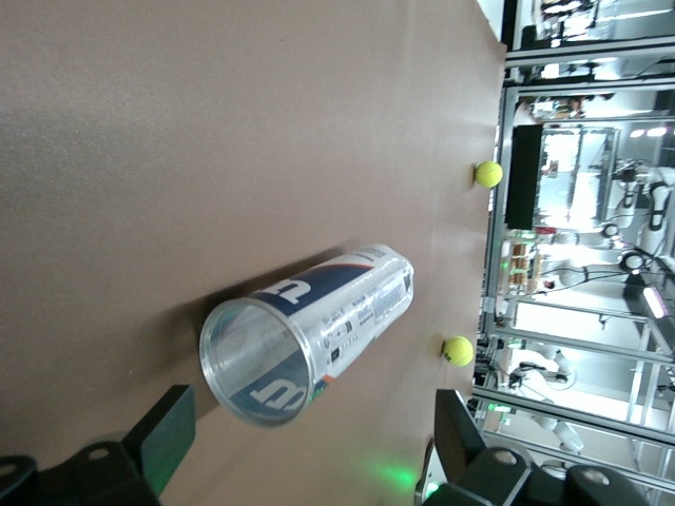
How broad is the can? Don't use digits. seventy millimetres
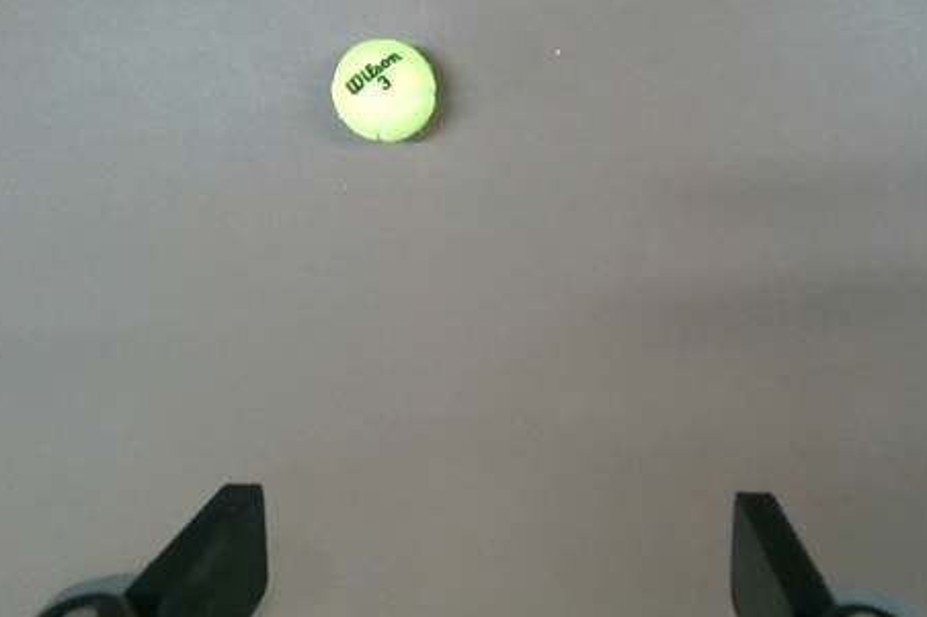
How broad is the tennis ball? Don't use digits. seventy-one millimetres
